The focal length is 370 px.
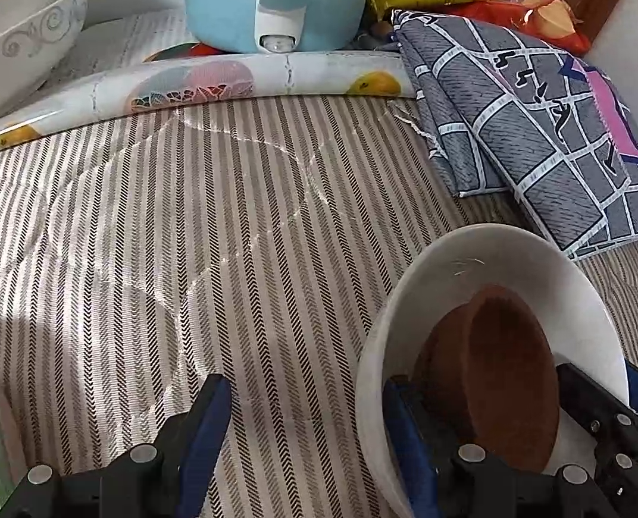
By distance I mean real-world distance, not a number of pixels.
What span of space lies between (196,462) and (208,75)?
205 millimetres

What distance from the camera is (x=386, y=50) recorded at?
243mm

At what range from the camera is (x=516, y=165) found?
171 mm

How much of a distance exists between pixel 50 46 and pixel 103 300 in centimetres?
18.7

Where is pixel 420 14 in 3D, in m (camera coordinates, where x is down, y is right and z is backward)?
(-0.165, 0.068, -0.199)

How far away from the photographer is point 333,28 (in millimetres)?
231

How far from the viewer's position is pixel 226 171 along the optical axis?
191 mm

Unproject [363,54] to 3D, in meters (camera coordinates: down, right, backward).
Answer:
(-0.142, 0.031, -0.223)

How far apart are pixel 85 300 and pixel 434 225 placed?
0.185 metres

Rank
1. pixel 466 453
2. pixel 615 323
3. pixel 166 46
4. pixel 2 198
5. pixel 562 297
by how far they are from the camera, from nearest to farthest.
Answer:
pixel 466 453
pixel 562 297
pixel 2 198
pixel 615 323
pixel 166 46

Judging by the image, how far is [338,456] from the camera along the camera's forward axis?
133 millimetres

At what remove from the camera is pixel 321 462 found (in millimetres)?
131

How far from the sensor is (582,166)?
21.6 cm

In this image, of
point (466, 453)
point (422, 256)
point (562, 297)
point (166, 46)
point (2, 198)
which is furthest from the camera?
point (166, 46)

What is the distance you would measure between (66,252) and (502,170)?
0.774 ft

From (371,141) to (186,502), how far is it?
0.696 feet

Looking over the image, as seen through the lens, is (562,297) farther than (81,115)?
No

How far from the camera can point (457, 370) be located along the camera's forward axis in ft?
0.309

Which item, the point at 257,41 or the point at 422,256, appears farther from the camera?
the point at 257,41

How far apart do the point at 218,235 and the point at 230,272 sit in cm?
2.1

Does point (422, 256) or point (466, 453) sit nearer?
point (466, 453)

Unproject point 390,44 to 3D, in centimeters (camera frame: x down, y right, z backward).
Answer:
(-16.3, 5.4, -23.8)

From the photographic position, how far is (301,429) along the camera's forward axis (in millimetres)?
136
